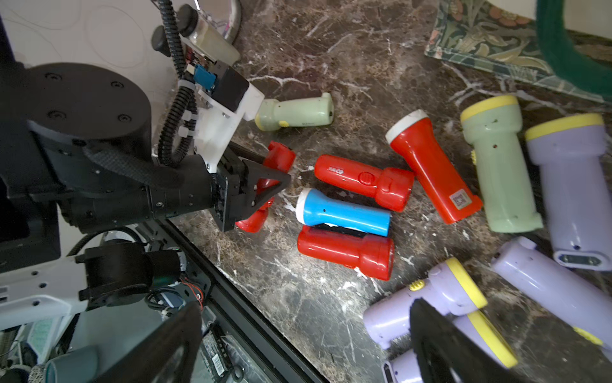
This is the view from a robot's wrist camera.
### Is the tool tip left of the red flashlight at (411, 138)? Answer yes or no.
Yes

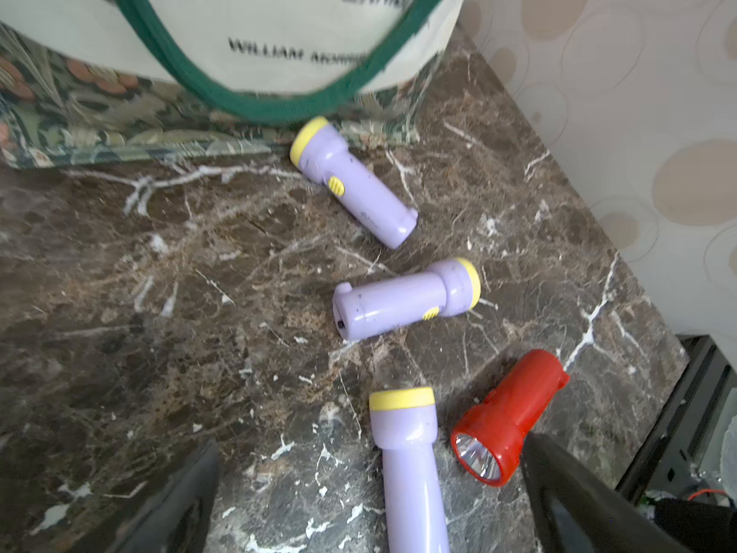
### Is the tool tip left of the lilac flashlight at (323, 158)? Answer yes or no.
No

